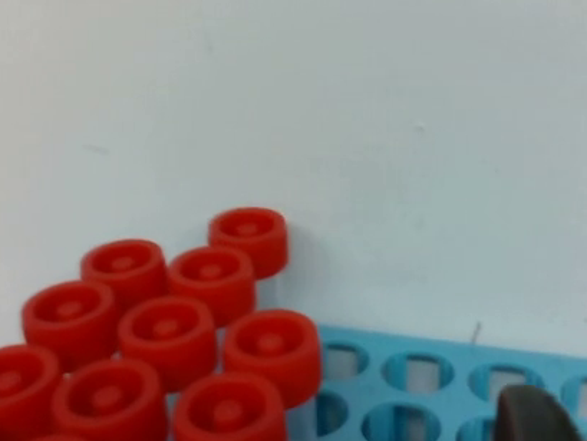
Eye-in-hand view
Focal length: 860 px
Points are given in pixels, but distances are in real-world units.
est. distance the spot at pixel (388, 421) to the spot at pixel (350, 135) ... 96 mm
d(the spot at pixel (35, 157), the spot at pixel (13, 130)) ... 13 mm
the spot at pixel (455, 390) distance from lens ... 290 mm
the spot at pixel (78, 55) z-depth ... 306 mm
